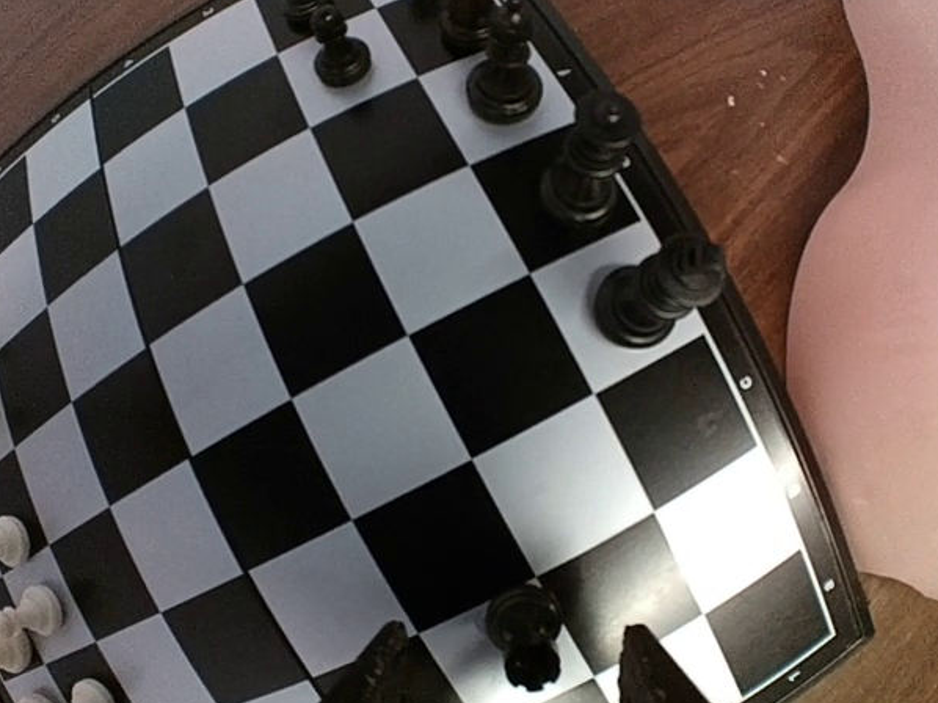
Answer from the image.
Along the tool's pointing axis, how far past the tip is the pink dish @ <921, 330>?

0.030m

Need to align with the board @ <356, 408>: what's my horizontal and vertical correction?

0.037m to the left / 0.032m up

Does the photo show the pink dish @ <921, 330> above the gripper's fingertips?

Yes

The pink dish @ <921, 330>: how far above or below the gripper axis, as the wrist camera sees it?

0.057m up

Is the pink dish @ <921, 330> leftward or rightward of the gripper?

Right

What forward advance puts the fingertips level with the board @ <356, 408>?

0.040m

